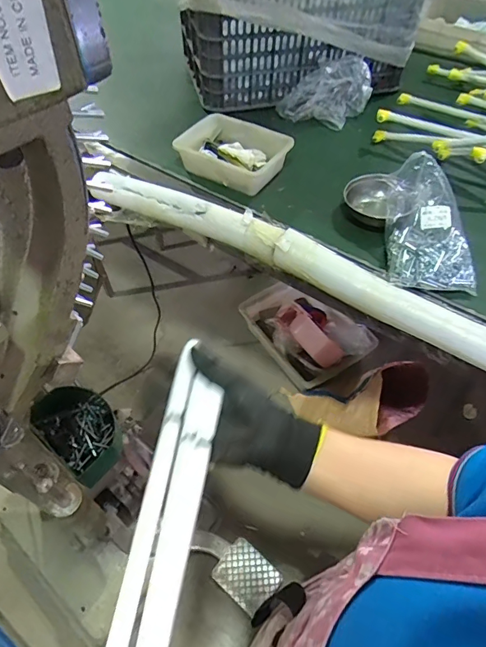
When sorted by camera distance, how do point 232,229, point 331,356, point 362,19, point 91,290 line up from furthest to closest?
point 331,356
point 362,19
point 232,229
point 91,290

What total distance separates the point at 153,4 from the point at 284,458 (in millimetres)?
1462

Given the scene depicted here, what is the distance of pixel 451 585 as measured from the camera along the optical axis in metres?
0.200

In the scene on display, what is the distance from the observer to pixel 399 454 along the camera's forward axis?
1.303ft

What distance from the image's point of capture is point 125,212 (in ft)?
3.199

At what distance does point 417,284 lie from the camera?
0.798m

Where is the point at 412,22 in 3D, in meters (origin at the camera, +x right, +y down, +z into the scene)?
(0.418, -0.745, 1.050)

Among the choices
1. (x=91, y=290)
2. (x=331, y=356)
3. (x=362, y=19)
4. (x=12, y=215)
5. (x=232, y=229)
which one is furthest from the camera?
(x=331, y=356)

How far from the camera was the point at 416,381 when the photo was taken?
140.9 cm

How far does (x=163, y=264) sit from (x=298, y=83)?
1154mm

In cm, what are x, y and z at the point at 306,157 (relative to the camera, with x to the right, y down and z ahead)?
(16.3, -42.4, 108.5)

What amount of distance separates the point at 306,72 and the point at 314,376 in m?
1.025

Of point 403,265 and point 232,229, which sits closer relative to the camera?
point 403,265

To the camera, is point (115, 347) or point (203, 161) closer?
point (203, 161)

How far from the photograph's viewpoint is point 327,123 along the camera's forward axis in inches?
45.48

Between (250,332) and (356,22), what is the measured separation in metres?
1.106

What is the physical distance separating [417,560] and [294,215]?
830mm

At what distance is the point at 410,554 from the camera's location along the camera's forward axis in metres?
0.222

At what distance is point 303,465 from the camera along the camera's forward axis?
395 millimetres

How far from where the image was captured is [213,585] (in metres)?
1.182

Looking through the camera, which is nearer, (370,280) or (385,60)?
(370,280)

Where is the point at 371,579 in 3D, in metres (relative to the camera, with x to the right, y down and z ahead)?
(0.068, 0.136, 0.226)
